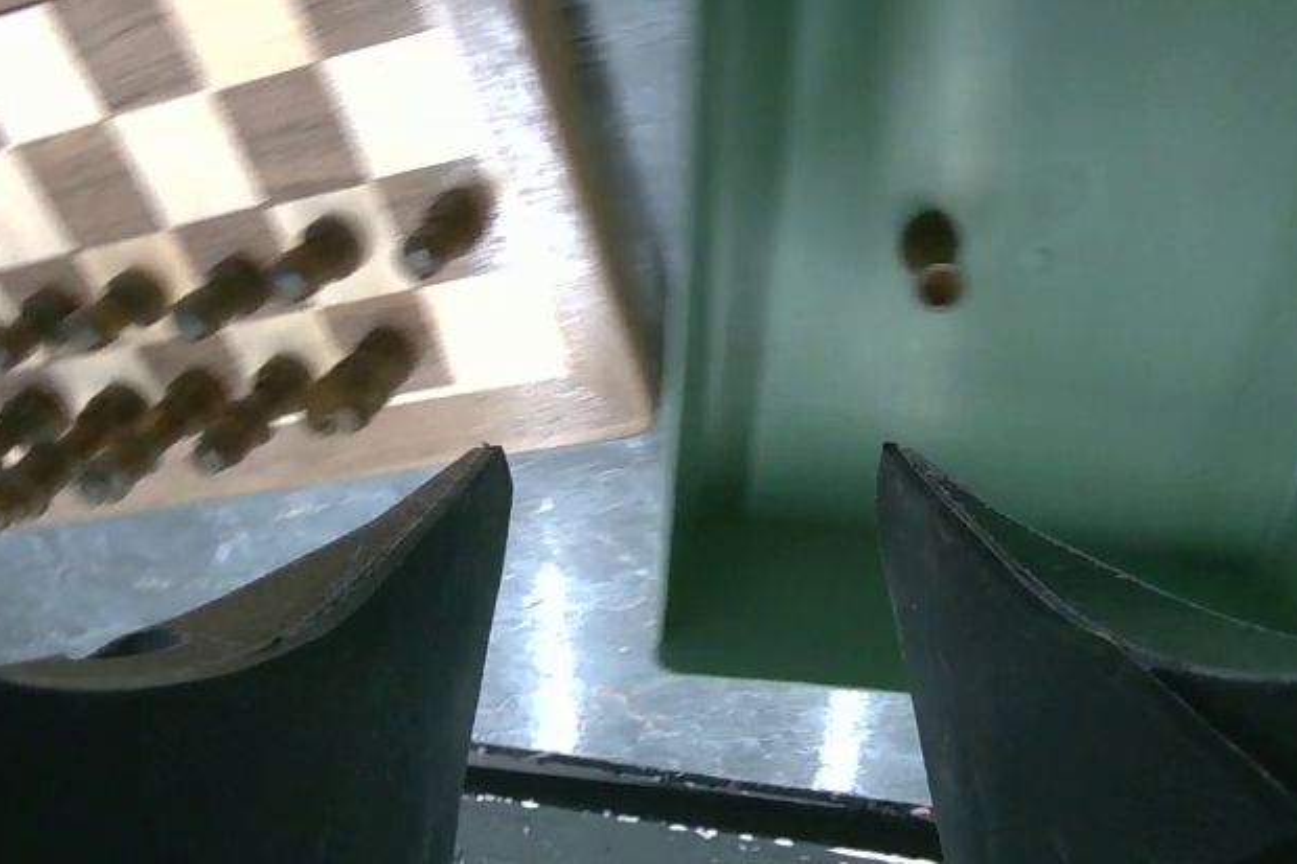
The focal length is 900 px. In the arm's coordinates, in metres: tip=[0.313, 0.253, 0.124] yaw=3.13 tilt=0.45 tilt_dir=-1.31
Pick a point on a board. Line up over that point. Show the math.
Board: at (174, 57)
Going straight down, the gripper lands at: (744, 254)
Offset right in the picture ≈ -0.135 m
Offset up in the picture ≈ 0.055 m
Picture right, in the arm's axes = (cos(yaw), sin(yaw)) = (cos(3.13), sin(3.13)) = (-1.000, 0.012)
Picture up, in the arm's axes = (-sin(yaw), cos(yaw)) = (-0.012, -1.000)
Move = offset right * picture right + offset up * picture up = -0.135 * (-1.000, 0.012) + 0.055 * (-0.012, -1.000) = (0.134, -0.057) m
Target = tip + move = (0.313, 0.253) + (0.134, -0.057) = (0.447, 0.196) m
Distance to move = sqrt(0.134^2 + (-0.057)^2) = 0.146 m
Lined up before moving (within 0.02 m)? 0.146 >= 0.02, so no
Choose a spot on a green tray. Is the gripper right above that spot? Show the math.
Green tray: at (1214, 78)
Going straight down, the gripper lands at: (744, 254)
Offset right in the picture ≈ 0.112 m
Offset up in the picture ≈ 0.048 m
Picture right, in the arm's axes = (cos(yaw), sin(yaw)) = (cos(3.13), sin(3.13)) = (-1.000, 0.012)
Picture up, in the arm's axes = (-sin(yaw), cos(yaw)) = (-0.012, -1.000)
Move = offset right * picture right + offset up * picture up = 0.112 * (-1.000, 0.012) + 0.048 * (-0.012, -1.000) = (-0.113, -0.047) m
Target = tip + move = (0.313, 0.253) + (-0.113, -0.047) = (0.200, 0.206) m
Distance to move = sqrt((-0.113)^2 + (-0.047)^2) = 0.122 m
Lined up (within 0.02 m)? 0.122 >= 0.02, so no
